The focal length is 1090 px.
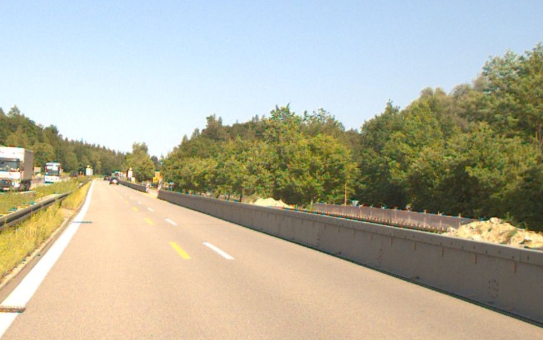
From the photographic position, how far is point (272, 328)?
38.3 feet

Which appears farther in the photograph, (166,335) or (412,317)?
(412,317)

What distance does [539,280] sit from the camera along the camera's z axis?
43.4ft

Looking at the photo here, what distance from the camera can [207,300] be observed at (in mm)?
14249

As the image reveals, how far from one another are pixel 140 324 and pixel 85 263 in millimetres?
8833

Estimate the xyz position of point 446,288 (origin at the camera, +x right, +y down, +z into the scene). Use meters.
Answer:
(2.54, 1.66, 16.39)

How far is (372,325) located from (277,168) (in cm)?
6305

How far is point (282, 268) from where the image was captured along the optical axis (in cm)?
1955

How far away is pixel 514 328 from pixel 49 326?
16.4ft

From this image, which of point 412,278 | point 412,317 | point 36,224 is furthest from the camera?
point 36,224

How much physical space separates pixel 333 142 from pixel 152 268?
165 feet

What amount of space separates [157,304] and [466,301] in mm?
4093

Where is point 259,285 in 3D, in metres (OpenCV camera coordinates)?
(-0.19, 1.66, 16.57)

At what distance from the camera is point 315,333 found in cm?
1138

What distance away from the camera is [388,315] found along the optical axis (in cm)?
1302

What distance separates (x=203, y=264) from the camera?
66.5 ft

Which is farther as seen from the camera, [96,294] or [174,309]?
[96,294]

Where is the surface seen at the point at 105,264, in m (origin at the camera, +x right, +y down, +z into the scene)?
(-3.07, 1.66, 19.92)

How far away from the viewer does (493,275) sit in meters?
14.8

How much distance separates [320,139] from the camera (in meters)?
69.2

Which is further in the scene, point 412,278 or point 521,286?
point 412,278

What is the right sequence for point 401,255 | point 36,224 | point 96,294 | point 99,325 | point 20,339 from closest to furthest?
point 20,339 → point 99,325 → point 96,294 → point 401,255 → point 36,224

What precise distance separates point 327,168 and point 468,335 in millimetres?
57163
